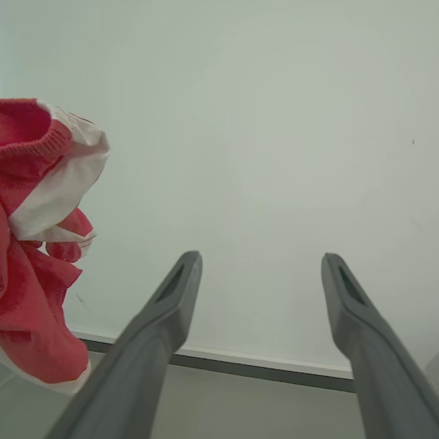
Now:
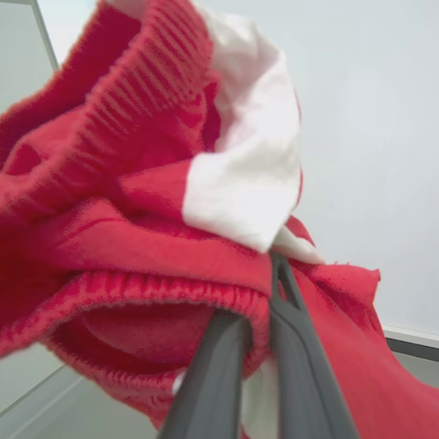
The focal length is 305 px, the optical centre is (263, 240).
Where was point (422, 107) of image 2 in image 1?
[273, 181]
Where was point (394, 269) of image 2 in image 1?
[253, 309]
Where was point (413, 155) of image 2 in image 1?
[266, 216]
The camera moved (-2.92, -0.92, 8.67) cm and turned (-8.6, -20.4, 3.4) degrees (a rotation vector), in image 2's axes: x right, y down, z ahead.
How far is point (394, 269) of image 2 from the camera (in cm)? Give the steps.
Same point in image 1: (253, 309)
Lens distortion: small
Corrected for the turn = (253, 309) rotated by (8.6, 20.4, -3.4) degrees = (367, 261)
Disparity in x = 367 - 394 = -27 px
Pixels from centre = 367 - 263 = 104 px
Depth = (focal length * move right - pixels from centre * move ahead) / disparity = (305 * (-2.92) - 104 * 8.67) / (-27) = (-890.6 - 901.68) / (-27) = -1792.28 / (-27) = 66.4 cm
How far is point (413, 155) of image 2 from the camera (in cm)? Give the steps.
Same point in image 1: (266, 216)
Lens distortion: small
Corrected for the turn = (266, 216) rotated by (8.6, 20.4, -3.4) degrees = (378, 162)
Disparity in x = 378 - 413 = -35 px
Pixels from centre = 378 - 263 = 115 px
Depth = (focal length * move right - pixels from centre * move ahead) / disparity = (305 * (-2.92) - 115 * 8.67) / (-35) = (-890.6 - 997.05) / (-35) = -1887.65 / (-35) = 53.9 cm
